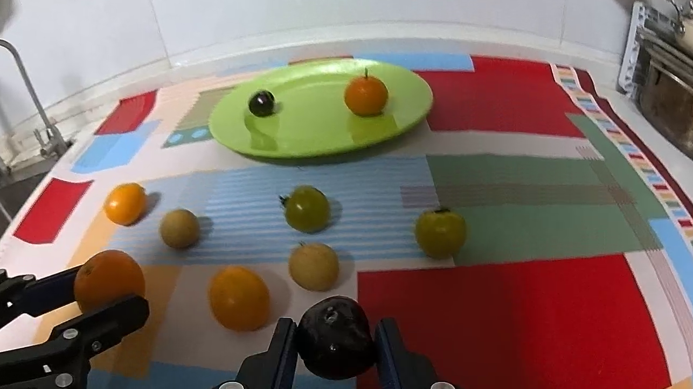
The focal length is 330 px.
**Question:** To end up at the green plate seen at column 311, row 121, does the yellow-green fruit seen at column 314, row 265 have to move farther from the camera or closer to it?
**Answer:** Farther

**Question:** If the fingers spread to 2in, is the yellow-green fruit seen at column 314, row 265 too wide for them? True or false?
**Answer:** False

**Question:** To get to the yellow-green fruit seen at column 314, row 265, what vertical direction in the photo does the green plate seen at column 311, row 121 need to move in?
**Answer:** Down

